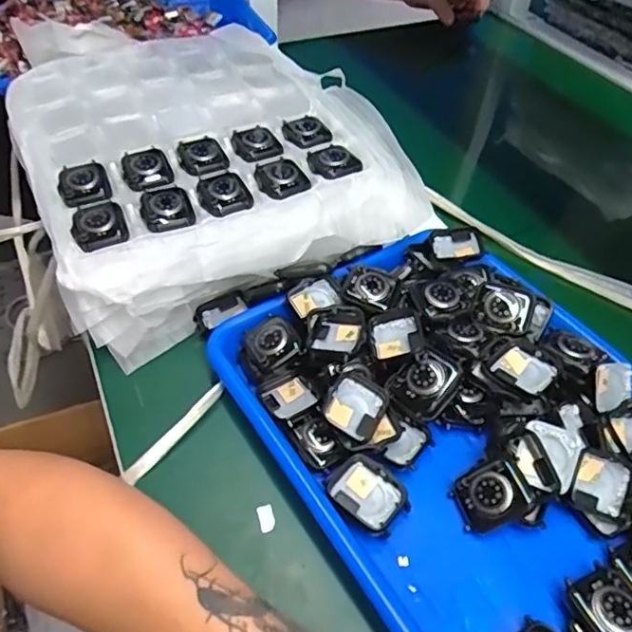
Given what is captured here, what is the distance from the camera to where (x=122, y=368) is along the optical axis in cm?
41.3

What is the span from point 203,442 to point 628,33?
0.778 metres

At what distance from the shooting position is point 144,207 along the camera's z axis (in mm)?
424

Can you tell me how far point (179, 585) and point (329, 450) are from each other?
0.136 meters

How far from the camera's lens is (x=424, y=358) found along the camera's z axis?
38.1cm

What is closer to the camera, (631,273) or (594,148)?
(594,148)

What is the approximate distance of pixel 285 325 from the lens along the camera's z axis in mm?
419

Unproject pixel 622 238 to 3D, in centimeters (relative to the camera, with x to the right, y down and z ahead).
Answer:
(134.0, -33.9, 249.6)

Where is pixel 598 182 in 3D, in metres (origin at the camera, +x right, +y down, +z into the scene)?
(0.443, -0.210, 0.893)

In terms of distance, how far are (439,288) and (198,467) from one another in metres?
0.214

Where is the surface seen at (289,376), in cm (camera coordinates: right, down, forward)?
(-1.9, 4.4, 41.1)

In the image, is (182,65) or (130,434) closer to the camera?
(130,434)

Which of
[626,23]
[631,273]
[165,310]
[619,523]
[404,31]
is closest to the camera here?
[619,523]

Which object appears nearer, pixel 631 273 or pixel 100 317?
pixel 100 317

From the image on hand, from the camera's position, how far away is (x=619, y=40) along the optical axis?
2.560 feet

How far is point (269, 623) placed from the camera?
24.8cm

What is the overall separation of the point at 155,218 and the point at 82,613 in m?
0.263

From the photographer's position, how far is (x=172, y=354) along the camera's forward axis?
428mm

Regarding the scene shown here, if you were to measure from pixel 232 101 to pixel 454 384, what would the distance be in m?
0.341

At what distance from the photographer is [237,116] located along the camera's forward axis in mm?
509

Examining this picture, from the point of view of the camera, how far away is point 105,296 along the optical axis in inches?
15.60

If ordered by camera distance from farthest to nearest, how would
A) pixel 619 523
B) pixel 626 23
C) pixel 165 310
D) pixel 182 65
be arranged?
pixel 626 23 → pixel 182 65 → pixel 165 310 → pixel 619 523

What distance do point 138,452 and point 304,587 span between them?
0.136m
